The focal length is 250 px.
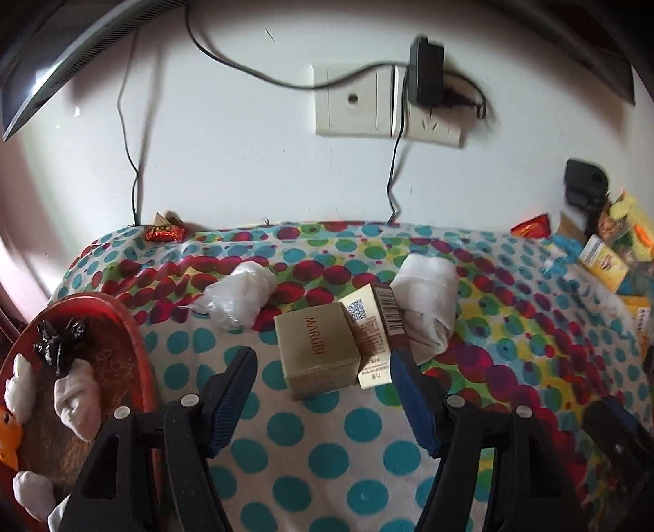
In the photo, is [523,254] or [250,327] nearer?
[250,327]

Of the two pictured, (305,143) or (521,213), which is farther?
(521,213)

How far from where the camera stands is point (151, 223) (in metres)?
0.322

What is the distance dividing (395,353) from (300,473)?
96mm

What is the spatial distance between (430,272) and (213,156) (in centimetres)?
27.2

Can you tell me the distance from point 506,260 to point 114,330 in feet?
1.513

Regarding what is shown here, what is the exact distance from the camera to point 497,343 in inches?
7.05

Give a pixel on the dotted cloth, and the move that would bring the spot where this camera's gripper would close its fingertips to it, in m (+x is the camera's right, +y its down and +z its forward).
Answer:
[327, 450], offset (0.003, 0.069, 0.001)

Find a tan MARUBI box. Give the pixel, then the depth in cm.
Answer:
(317, 352), 13.8 cm

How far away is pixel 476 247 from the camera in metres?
0.280

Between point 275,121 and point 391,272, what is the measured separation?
0.684 ft

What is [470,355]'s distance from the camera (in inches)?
6.85

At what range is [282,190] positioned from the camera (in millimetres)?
294

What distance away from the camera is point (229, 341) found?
19.1 centimetres

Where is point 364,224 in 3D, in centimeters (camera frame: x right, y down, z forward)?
(5.4, -7.5, 31.4)

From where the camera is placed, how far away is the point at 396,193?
0.953 ft

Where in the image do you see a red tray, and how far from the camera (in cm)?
(139, 368), 12.9 cm

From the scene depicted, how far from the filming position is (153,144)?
238mm

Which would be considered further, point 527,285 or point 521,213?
point 521,213

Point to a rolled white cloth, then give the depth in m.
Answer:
(427, 303), 0.161 m

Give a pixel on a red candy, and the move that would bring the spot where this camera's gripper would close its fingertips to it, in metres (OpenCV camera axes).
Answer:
[166,233], offset (-0.221, -0.104, 0.172)

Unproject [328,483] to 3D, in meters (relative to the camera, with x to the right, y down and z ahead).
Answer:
(0.003, 0.119, 0.115)
